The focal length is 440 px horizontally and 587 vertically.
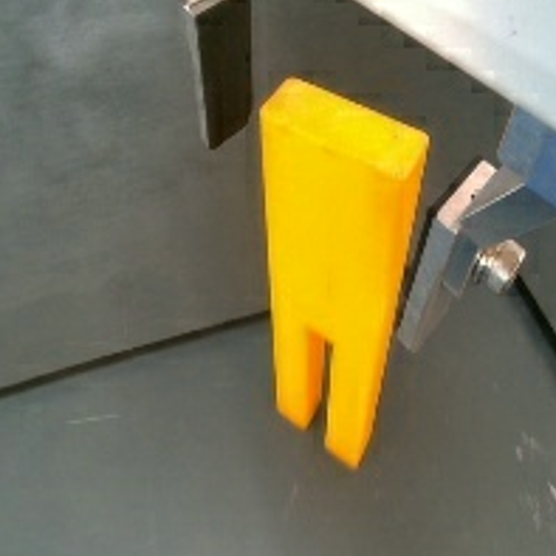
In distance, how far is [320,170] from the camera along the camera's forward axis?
0.143m

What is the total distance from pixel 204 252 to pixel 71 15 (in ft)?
0.413

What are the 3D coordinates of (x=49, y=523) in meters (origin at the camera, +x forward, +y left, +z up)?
(0.231, 0.122, -0.098)

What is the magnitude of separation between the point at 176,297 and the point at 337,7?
0.168 m

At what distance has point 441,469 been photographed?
0.236 m

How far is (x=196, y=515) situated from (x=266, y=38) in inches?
8.30

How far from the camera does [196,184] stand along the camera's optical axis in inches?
10.75

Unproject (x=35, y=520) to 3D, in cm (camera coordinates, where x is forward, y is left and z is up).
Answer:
(23.2, 13.0, -9.7)

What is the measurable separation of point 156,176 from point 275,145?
5.54 inches

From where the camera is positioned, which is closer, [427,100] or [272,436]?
[272,436]

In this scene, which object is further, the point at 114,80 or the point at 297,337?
the point at 114,80

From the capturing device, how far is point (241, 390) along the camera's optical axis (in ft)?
0.876

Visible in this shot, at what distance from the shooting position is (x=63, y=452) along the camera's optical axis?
25.1 cm

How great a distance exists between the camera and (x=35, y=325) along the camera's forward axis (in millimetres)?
267

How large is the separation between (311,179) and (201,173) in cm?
14.0

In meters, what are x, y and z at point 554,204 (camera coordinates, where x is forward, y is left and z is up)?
(0.090, -0.057, 0.011)

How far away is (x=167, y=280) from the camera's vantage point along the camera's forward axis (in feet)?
0.905

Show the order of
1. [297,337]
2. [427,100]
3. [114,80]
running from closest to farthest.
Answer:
[297,337], [114,80], [427,100]

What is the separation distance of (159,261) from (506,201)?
0.708 ft

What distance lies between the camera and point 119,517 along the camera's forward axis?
23.1cm

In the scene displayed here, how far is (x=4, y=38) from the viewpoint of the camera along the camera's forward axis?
252 mm

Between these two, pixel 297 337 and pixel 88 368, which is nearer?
pixel 297 337

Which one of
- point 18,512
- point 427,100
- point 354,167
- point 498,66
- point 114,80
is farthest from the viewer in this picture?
point 427,100
